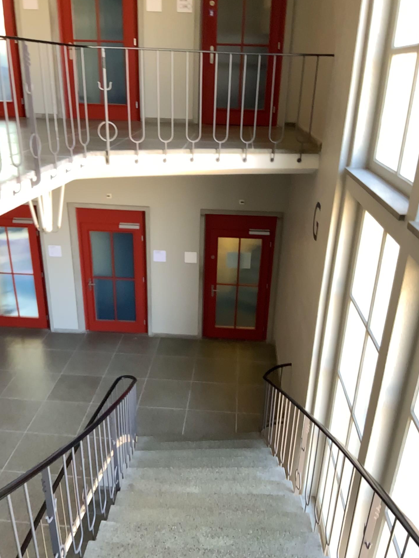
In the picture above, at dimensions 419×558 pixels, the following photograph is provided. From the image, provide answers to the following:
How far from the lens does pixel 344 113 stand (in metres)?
4.07

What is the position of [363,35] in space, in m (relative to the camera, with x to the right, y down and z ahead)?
(1.24, -1.95, 3.75)

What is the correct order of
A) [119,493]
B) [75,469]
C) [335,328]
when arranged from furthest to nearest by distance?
[335,328]
[119,493]
[75,469]

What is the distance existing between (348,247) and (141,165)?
2173 millimetres

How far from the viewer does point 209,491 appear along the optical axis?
13.8 feet

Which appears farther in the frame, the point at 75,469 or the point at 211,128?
the point at 211,128

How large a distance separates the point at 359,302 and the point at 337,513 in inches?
67.2

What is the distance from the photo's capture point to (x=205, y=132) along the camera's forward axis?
15.9 feet

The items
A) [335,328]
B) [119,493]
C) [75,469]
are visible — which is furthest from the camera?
[335,328]

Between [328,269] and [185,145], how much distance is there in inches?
75.7

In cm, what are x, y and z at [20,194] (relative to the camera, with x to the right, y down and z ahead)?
(-139, -62, 345)

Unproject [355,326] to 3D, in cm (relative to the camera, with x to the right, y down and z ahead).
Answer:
(129, 42, 420)

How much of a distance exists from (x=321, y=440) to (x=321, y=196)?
2.50 m

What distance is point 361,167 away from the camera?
3926 millimetres

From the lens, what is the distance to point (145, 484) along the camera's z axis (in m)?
4.27

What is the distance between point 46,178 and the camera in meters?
3.85

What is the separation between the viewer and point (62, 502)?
8.79 ft

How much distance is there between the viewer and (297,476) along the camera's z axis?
4.37 m

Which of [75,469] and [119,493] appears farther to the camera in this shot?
[119,493]

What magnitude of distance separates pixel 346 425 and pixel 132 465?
2.09 meters

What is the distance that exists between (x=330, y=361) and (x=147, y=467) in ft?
6.83

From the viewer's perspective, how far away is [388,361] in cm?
291
